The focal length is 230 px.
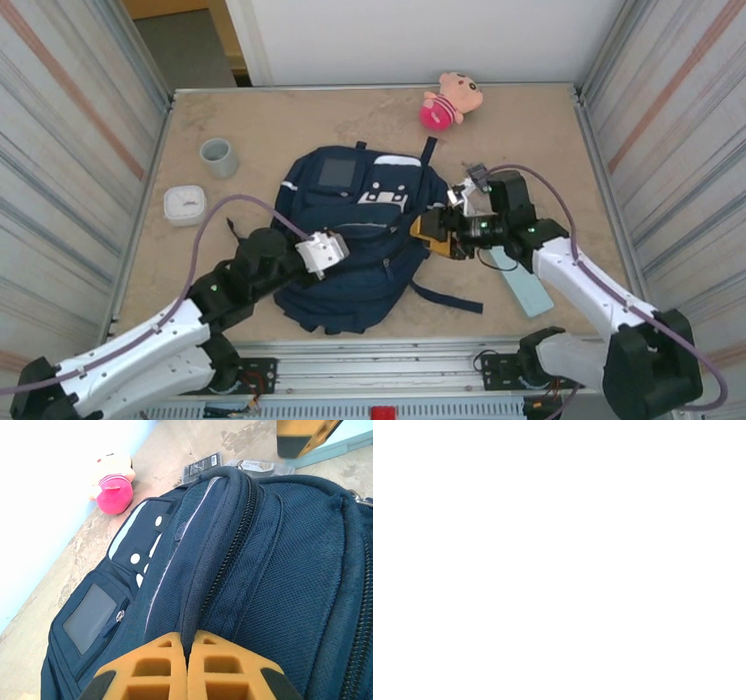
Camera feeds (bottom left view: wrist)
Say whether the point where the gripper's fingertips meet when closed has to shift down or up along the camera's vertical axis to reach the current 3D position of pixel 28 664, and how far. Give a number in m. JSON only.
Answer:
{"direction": "down", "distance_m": 0.154}

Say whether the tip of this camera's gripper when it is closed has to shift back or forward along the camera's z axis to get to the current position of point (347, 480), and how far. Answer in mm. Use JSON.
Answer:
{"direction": "forward", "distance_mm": 212}

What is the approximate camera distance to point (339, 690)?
0.081 m

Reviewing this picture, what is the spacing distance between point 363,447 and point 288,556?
0.340 m

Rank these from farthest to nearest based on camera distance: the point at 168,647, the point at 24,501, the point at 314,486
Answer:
the point at 24,501 → the point at 314,486 → the point at 168,647

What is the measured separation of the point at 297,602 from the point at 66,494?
64.2 centimetres

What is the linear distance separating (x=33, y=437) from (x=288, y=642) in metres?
0.657

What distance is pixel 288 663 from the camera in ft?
0.284

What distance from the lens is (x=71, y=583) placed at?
48.7 cm

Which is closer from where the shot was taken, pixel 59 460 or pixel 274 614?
pixel 274 614

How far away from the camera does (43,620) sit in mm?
463

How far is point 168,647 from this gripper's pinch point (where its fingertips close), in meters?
0.019

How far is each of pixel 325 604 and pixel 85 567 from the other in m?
0.485

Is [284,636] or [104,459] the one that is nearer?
[284,636]

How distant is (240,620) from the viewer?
9.6 centimetres

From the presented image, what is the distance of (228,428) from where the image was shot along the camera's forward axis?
52.8 cm

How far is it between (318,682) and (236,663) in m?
0.036

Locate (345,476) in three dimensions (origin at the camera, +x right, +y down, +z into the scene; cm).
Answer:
(22.1, -11.5, 31.0)

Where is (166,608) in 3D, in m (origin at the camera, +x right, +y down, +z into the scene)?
(-0.008, 0.022, 0.103)

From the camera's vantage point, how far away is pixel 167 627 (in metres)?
0.101

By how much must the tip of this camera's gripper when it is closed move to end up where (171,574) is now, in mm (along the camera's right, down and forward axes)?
(-8, -28, 13)

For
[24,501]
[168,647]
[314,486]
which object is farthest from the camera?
[24,501]

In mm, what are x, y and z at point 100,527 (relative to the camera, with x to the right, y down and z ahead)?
(-205, -79, 558)

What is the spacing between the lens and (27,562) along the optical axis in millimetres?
548

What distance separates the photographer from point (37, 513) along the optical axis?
548mm

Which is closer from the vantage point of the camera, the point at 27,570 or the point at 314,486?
the point at 314,486

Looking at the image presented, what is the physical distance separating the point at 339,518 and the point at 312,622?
5.3 centimetres
